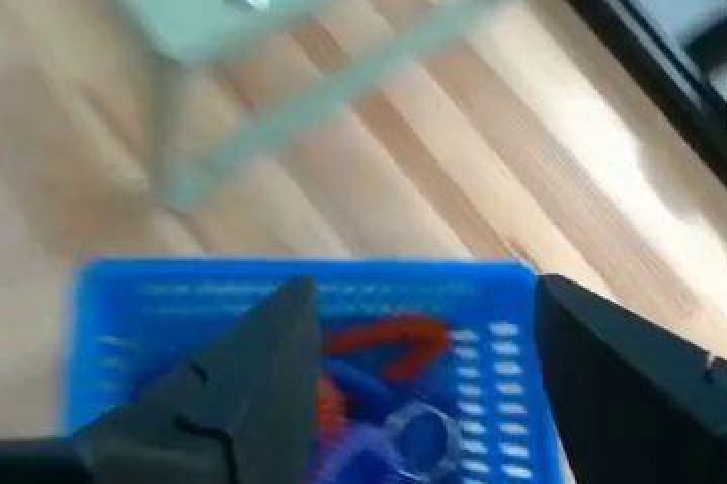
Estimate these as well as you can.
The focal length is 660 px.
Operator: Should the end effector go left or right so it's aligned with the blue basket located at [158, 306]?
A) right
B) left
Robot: B
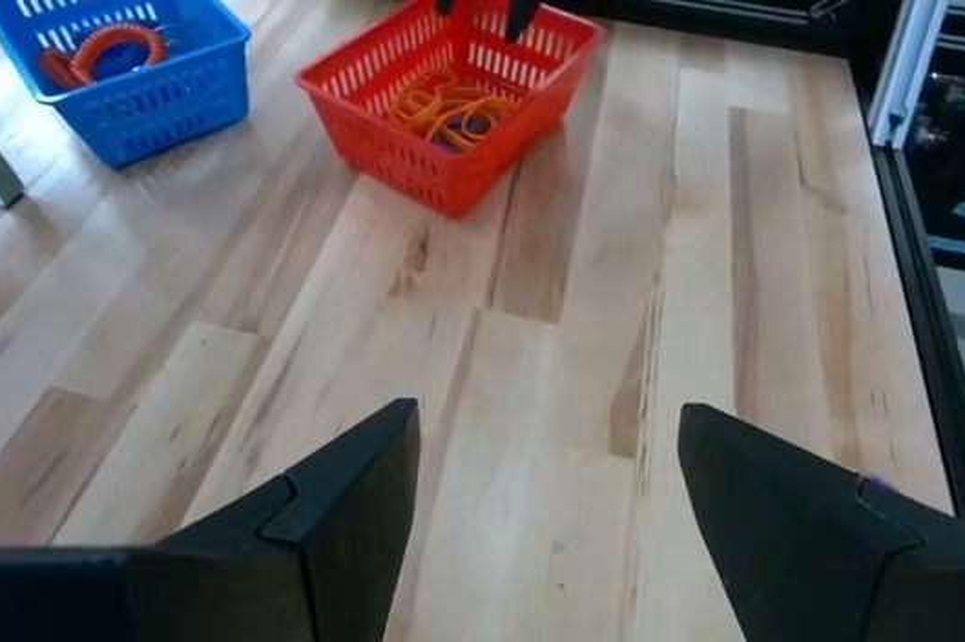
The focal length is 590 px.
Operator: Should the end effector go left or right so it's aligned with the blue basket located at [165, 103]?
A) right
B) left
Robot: B
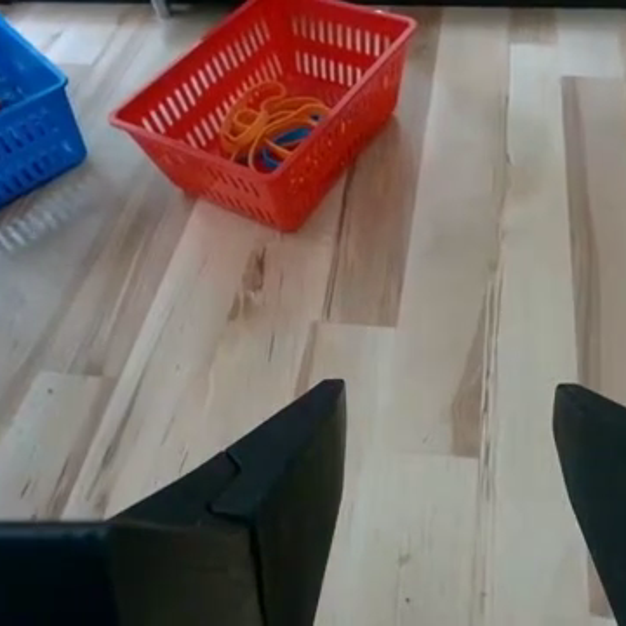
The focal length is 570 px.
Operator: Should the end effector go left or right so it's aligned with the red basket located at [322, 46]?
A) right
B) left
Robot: B
